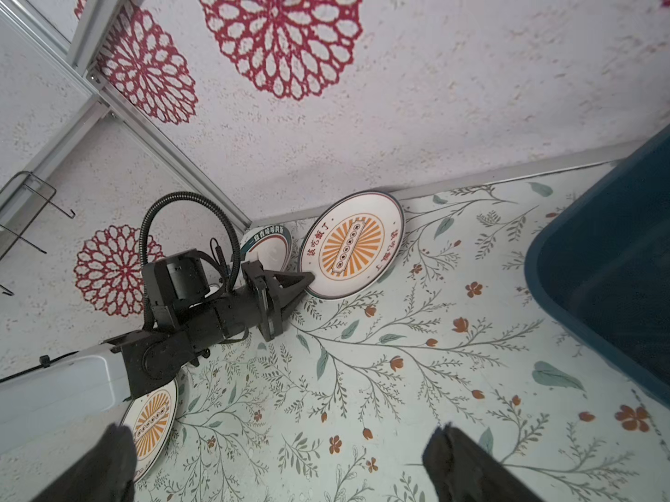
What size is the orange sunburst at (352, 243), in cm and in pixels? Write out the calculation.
Actual span ≈ 11.0 cm
Opposite edges: (335, 279), (368, 214)
Span in pixels = √((368 − 335)² + (279 − 214)²) = 73 px
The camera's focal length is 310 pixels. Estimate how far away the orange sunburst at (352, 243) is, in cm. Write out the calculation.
Depth = focal length × actual span / span in pixels = 310 × 11.0 / 73 = 46.7 cm
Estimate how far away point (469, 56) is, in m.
0.326
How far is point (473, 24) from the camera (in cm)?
30.4
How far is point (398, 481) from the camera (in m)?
0.277
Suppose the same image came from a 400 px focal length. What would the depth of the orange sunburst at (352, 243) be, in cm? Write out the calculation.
Depth = focal length × actual span / span in pixels = 400 × 11.0 / 73 = 60.3 cm
